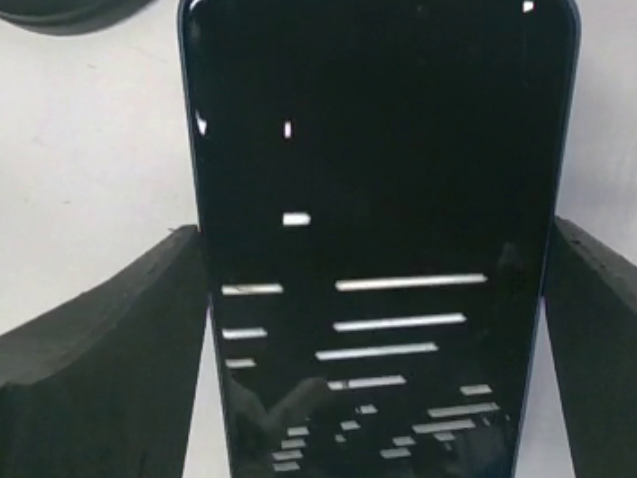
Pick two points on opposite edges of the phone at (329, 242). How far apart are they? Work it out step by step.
Real size ≈ 6.9 cm
Edges: (203, 240), (546, 248)
Size in pixels = √((546 − 203)² + (248 − 240)²) = 343 px
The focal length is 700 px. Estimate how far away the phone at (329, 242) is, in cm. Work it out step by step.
Distance = focal length × real size ÷ size in pixels = 700 × 6.9 ÷ 343 = 14.1 cm
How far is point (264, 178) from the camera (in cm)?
13.7
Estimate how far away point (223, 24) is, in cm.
12.5
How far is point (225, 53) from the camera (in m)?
0.13
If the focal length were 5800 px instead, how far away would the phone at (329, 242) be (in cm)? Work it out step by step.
Distance = focal length × real size ÷ size in pixels = 5800 × 6.9 ÷ 343 = 116.7 cm
